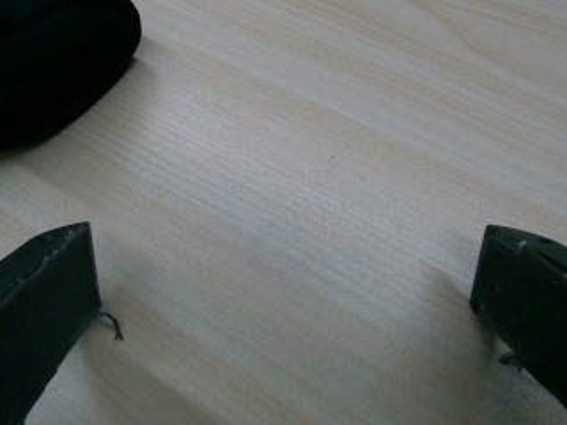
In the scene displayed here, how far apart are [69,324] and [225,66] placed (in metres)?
0.10

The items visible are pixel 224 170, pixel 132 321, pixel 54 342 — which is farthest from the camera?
pixel 224 170

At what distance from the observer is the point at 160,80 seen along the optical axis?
0.420 feet

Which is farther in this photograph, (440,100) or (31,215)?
(440,100)

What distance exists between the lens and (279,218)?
0.354 ft

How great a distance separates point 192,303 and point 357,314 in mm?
41

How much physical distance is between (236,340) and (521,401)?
0.07m

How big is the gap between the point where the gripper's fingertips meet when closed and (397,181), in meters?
0.04

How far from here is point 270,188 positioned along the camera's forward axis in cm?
11.2

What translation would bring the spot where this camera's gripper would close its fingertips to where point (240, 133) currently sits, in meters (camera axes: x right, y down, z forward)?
(-0.012, -0.031, 0.008)

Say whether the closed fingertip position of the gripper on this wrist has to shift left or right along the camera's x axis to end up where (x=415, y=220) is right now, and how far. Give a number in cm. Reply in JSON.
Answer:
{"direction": "right", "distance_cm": 3.8}

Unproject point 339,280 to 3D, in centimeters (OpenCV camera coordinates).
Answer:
(1.4, 1.8, 10.1)

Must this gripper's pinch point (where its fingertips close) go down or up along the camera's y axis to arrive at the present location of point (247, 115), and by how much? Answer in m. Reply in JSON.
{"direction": "up", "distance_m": 0.038}

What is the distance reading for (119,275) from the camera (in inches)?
3.82

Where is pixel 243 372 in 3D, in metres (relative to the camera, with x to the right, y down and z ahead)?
(-0.009, 0.037, 0.089)

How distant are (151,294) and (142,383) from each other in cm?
2.1

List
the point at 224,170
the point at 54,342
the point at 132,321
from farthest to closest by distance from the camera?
the point at 224,170, the point at 132,321, the point at 54,342

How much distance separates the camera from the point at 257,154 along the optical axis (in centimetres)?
11.7

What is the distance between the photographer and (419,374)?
9.2 cm

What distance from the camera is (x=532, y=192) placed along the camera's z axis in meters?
0.12

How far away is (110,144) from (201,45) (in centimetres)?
5.1

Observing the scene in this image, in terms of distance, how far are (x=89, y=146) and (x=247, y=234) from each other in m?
0.06

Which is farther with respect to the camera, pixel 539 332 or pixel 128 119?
pixel 128 119

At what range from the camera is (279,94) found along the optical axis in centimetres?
12.8

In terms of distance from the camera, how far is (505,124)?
0.422ft

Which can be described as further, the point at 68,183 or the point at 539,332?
the point at 68,183

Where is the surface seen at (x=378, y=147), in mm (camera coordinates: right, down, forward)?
(29, -20, 121)
